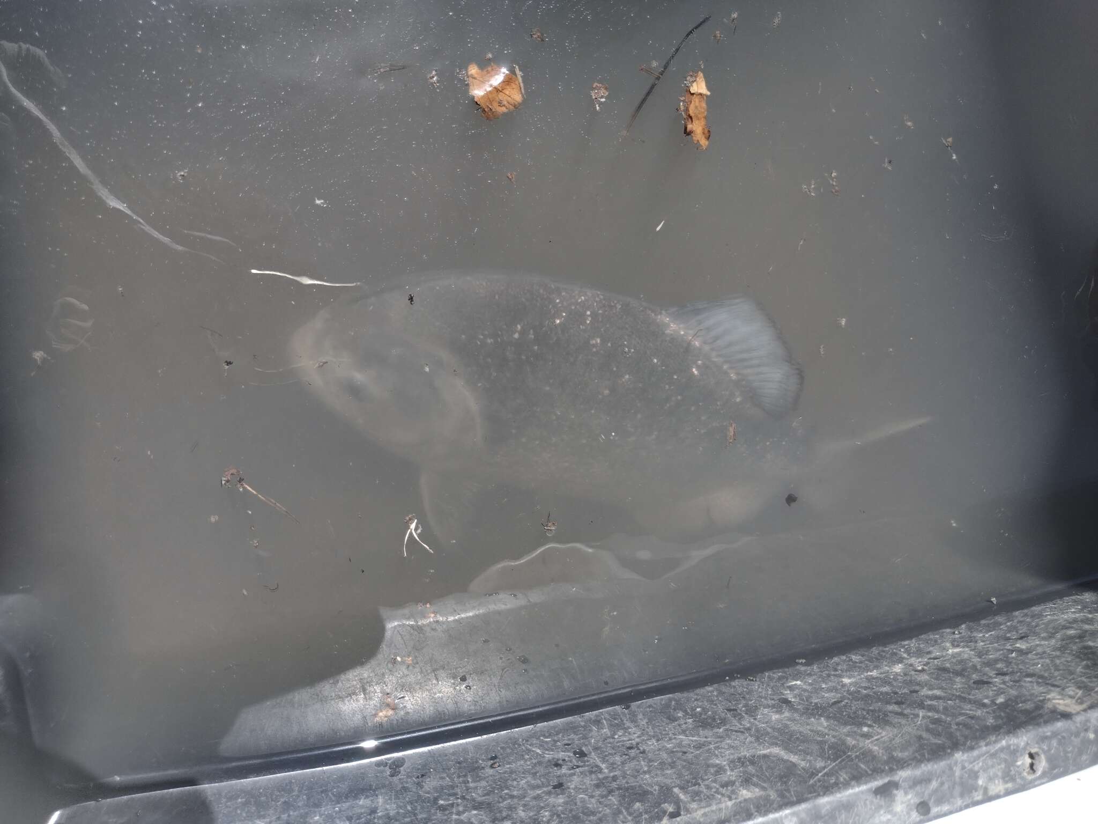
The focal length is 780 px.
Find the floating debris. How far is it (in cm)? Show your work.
Position in the image: (662, 73)
Edges: (625, 133), (706, 14)
Apparent span = √((706 - 625)² + (133 - 14)²) = 144 px
Actual span ≈ 7.6 cm
Depth = focal length × actual span / apparent span = 780 × 7.6 / 144 = 41.2 cm
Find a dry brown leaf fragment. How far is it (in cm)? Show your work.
Position in the image: (695, 109)
Edges: (693, 72), (698, 147)
Apparent span = √((698 - 693)² + (147 - 72)²) = 75 px
Actual span ≈ 4.0 cm
Depth = focal length × actual span / apparent span = 780 × 4.0 / 75 = 41.6 cm
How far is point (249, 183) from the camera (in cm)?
39.9
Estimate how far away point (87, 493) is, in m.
0.407
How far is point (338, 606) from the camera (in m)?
0.433
